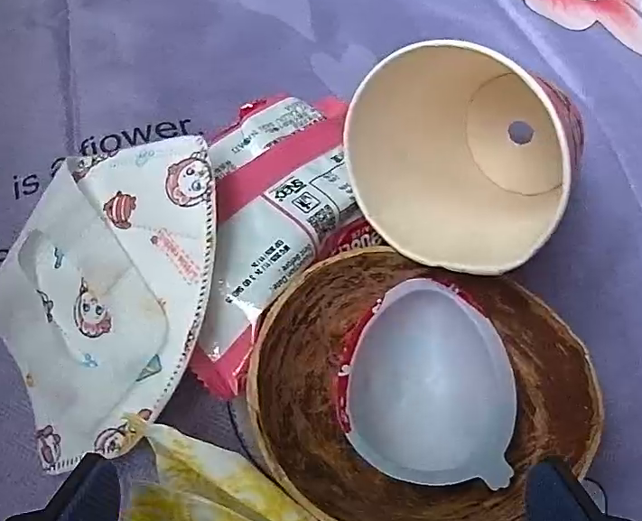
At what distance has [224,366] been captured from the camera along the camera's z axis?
15.9cm

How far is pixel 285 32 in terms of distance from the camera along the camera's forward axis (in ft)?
0.87

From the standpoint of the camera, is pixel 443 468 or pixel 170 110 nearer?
pixel 443 468

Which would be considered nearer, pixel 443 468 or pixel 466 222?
pixel 443 468

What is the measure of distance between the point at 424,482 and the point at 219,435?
6.5 cm

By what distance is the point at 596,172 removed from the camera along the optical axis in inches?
9.71

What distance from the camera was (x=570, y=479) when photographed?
0.307ft

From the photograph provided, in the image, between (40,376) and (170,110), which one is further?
(170,110)

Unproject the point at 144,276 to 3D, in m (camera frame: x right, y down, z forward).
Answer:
(-0.053, 0.004, 0.162)

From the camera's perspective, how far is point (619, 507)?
6.60 inches

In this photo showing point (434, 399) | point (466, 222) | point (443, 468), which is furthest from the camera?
point (466, 222)

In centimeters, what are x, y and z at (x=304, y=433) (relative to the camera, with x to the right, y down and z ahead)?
(-0.5, 5.2, 16.0)

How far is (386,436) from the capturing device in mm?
151

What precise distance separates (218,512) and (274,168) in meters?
0.11

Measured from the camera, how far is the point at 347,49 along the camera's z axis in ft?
0.87

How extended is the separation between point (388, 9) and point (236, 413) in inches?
9.19

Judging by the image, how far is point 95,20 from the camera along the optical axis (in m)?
0.26

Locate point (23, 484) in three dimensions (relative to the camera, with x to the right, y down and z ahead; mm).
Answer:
(-97, 70, 149)

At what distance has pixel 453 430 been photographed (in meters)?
0.15

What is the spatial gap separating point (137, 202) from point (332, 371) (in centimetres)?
8.4

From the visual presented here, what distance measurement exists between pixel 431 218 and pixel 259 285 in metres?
0.07

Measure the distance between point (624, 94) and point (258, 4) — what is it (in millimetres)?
212

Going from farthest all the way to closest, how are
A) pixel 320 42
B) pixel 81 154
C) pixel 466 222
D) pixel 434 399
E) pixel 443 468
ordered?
pixel 320 42 → pixel 81 154 → pixel 466 222 → pixel 434 399 → pixel 443 468
